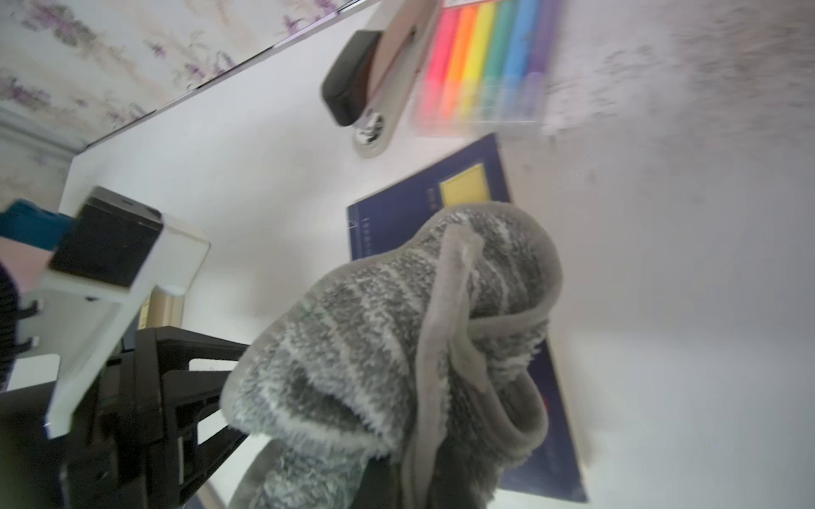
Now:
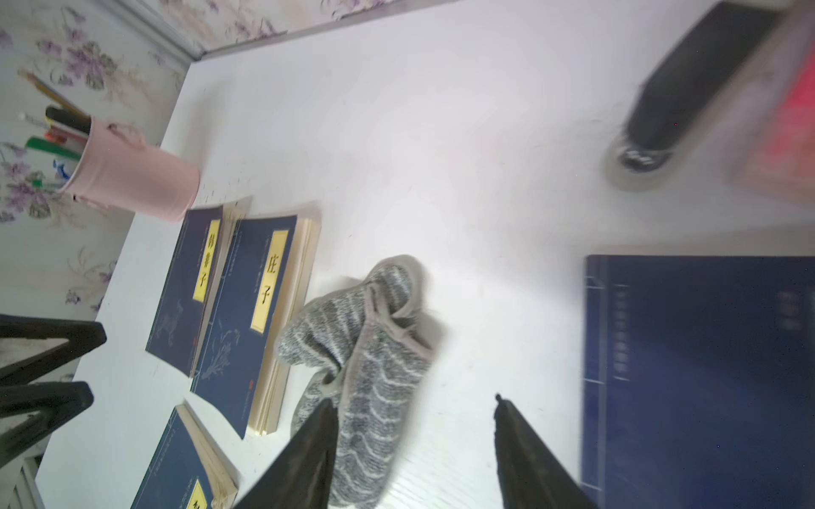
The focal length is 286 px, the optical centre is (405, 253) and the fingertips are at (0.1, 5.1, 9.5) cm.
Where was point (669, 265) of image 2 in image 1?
[382, 195]
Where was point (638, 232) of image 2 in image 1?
[376, 182]
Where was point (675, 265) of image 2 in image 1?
[384, 194]
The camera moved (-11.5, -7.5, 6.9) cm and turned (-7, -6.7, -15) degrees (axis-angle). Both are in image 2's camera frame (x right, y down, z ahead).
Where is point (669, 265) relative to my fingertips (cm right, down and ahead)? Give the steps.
Same point in image 1: (382, 195)
Lens distortion: small
With the camera's turn undone = (382, 195) rotated by (7, 6.7, 15) degrees = (436, 158)
Parallax in x = 436 − 669 = -233 px
Pixels from centre = 436 − 405 = 31 px
Depth = (focal length × move right − pixels from centre × move ahead) / parallax = (286 × (-11.5) − 31 × 6.9) / (-233) = (-3289 − 213.9) / (-233) = -3502.9 / (-233) = 15.0 cm
Right of the camera = (x − centre x) × depth / focal length = (669 − 405) × 15.0 / 286 = 13.8 cm
Down from the camera = (y − centre y) × depth / focal length = (265 − 253) × 15.0 / 286 = 0.6 cm
From the fingertips = (right, down, depth) − fingertips = (13.8, 0.6, 15.0) − (0.1, 5.1, 9.5) = (13.7, -4.5, 5.5) cm
Would the fingertips close on that exact spot? no
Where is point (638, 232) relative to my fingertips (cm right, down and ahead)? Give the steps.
Same point in image 1: (376, 182)
Lens distortion: small
With the camera's turn undone = (376, 182) rotated by (7, 6.7, 15) degrees = (433, 143)
Parallax in x = 433 − 638 = -205 px
Pixels from centre = 433 − 405 = 28 px
Depth = (focal length × move right − pixels from centre × move ahead) / parallax = (286 × (-11.5) − 28 × 6.9) / (-205) = (-3289 − 193.2) / (-205) = -3482.2 / (-205) = 17.0 cm
Right of the camera = (x − centre x) × depth / focal length = (638 − 405) × 17.0 / 286 = 13.8 cm
Down from the camera = (y − centre y) × depth / focal length = (232 − 253) × 17.0 / 286 = -1.2 cm
From the fingertips = (right, down, depth) − fingertips = (13.8, -1.2, 17.0) − (0.1, 5.1, 9.5) = (13.7, -6.3, 7.5) cm
Would the fingertips close on that exact spot? no
